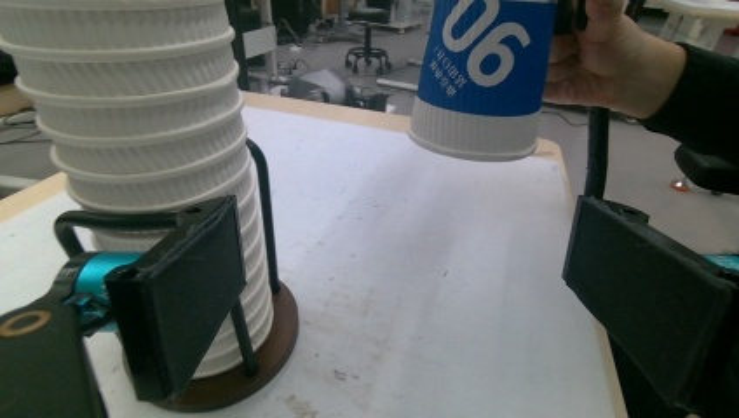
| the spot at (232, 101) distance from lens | 16 cm |
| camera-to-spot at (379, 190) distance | 42 cm |
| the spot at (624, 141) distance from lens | 218 cm |
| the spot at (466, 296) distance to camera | 29 cm |
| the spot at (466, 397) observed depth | 23 cm |
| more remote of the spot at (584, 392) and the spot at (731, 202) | the spot at (731, 202) |
